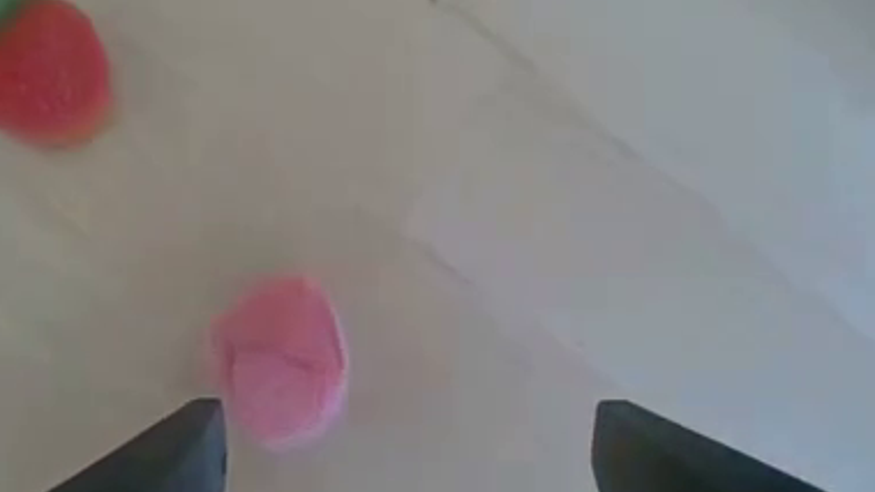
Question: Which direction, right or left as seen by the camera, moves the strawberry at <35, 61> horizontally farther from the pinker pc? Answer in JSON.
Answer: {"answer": "left"}

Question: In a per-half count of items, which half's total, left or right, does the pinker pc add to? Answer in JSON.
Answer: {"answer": "left"}

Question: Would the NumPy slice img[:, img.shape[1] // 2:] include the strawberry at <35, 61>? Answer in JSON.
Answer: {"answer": "no"}

